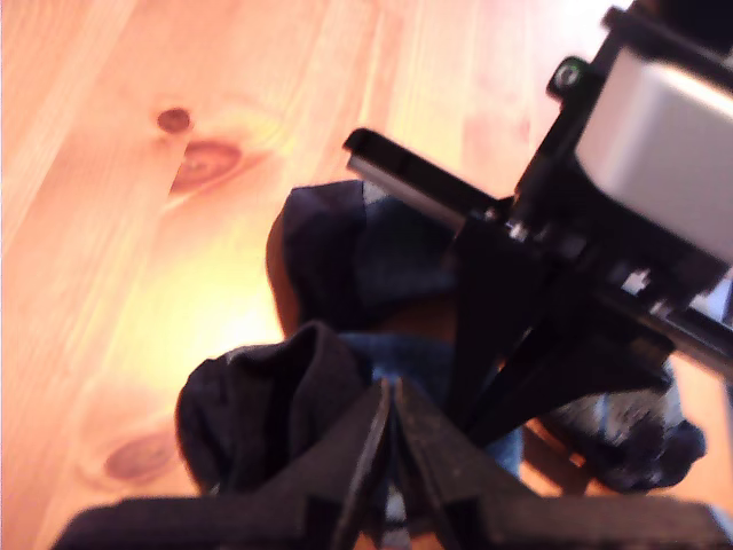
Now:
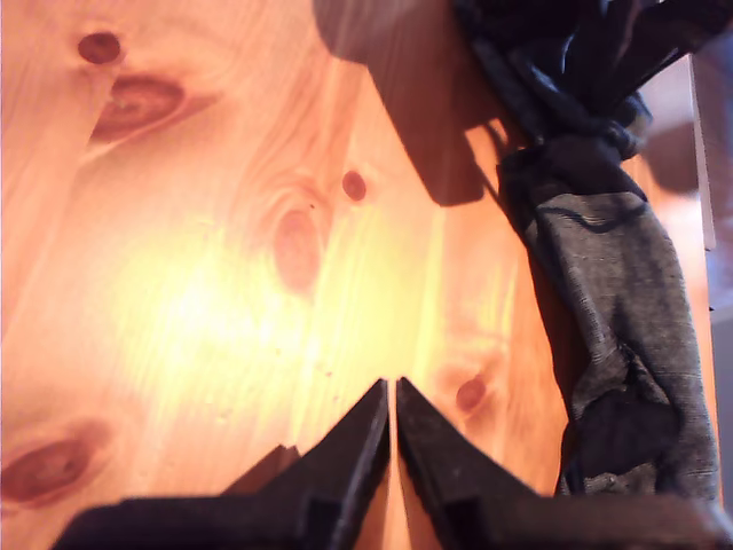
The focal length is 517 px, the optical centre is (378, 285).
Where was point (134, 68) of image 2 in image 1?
[201, 135]
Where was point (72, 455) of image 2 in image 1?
[163, 444]
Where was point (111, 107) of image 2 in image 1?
[185, 166]
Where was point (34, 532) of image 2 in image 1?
hidden
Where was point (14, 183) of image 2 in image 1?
[113, 229]
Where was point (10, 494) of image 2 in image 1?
[115, 474]
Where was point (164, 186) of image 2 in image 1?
[227, 227]
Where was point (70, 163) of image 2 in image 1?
[155, 211]
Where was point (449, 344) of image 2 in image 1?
hidden
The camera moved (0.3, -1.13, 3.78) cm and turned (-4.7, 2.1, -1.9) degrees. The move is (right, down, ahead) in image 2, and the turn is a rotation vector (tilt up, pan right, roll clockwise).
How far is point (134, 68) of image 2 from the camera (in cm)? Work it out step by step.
In image 1: (201, 135)
Lens distortion: small
Without the rotation = (201, 135) rotated by (4.7, -2.1, 1.9) degrees = (180, 79)
Shift in x = 180 − 134 = 46 px
Pixels from centre = 180 − 378 = -198 px
Depth = (focal length × move right − pixels from centre × move ahead) / shift = (517 × 0.3 − (-198) × 3.78) / 46 = (155.1 − (-748.44)) / 46 = 903.54 / 46 = 19.6 cm
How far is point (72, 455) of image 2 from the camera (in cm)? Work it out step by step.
In image 1: (163, 444)
Lens distortion: small
Without the rotation = (163, 444) rotated by (4.7, -2.1, 1.9) degrees = (141, 393)
Shift in x = 141 − 72 = 69 px
Pixels from centre = 141 − 378 = -237 px
Depth = (focal length × move right − pixels from centre × move ahead) / shift = (517 × 0.3 − (-237) × 3.78) / 69 = (155.1 − (-895.86)) / 69 = 1050.96 / 69 = 15.2 cm
